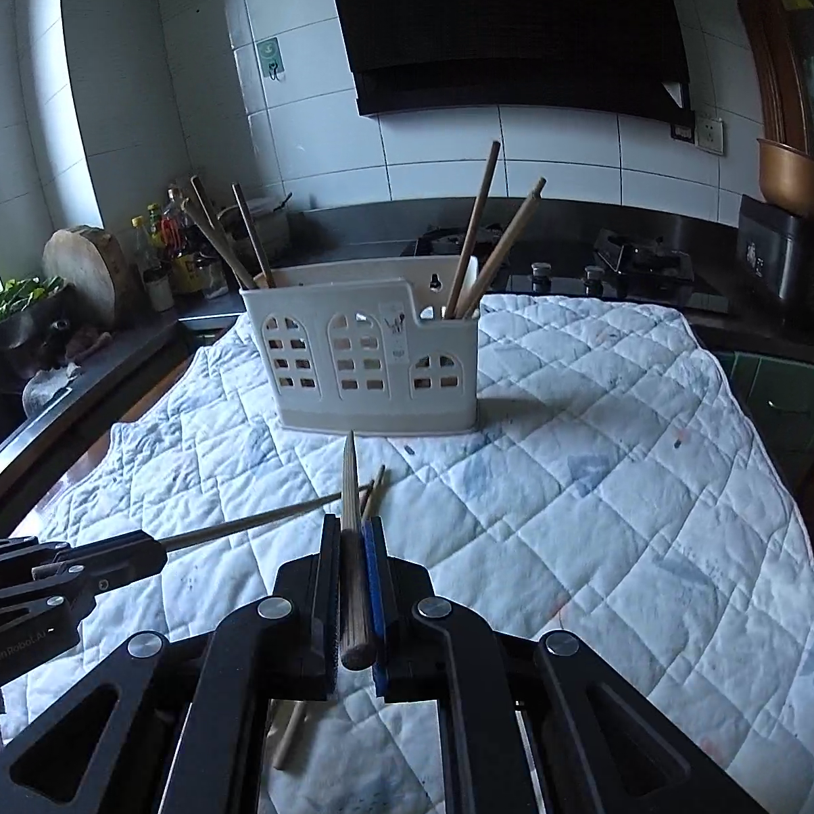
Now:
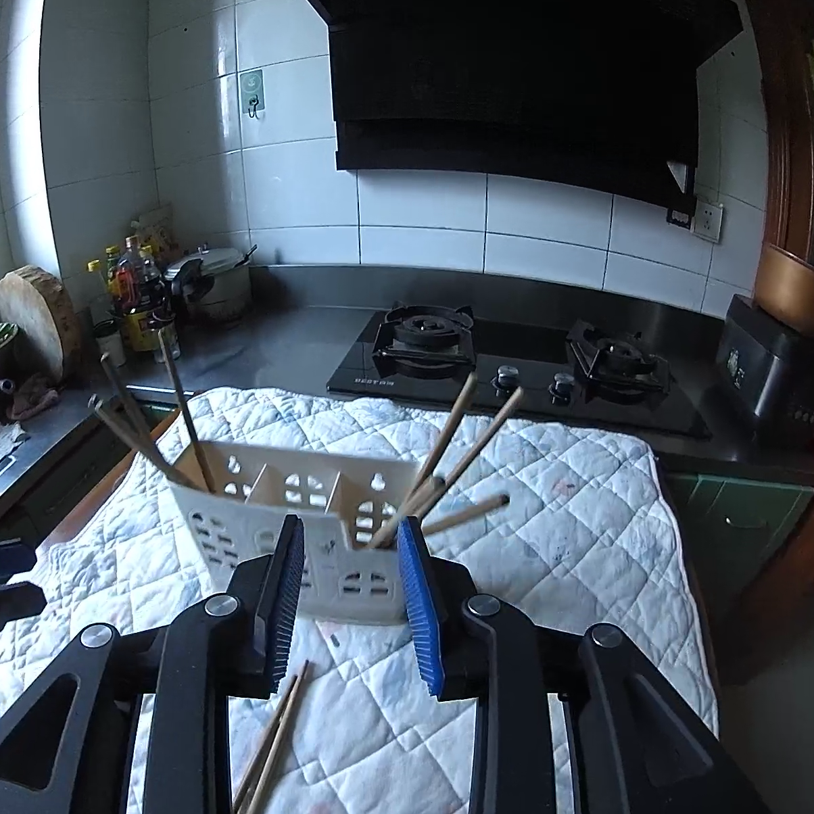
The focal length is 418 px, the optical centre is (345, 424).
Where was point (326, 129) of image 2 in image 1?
[345, 82]
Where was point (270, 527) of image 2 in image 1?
[343, 310]
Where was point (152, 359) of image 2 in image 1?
[201, 297]
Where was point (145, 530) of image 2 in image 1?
[210, 400]
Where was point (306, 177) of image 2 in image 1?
[331, 127]
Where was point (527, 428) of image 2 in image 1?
[564, 300]
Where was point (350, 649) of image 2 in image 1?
[426, 455]
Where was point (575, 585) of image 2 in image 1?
[633, 400]
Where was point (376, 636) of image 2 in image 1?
[450, 442]
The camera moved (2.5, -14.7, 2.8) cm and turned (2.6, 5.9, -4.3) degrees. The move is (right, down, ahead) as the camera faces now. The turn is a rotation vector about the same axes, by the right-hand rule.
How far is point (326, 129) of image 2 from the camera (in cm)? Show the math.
In image 1: (345, 82)
Lens distortion: too large to triangulate
Estimated depth ~ 87.7 cm
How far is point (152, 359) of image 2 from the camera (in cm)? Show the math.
In image 1: (201, 297)
Lens distortion: too large to triangulate
Estimated depth ~ 90.5 cm
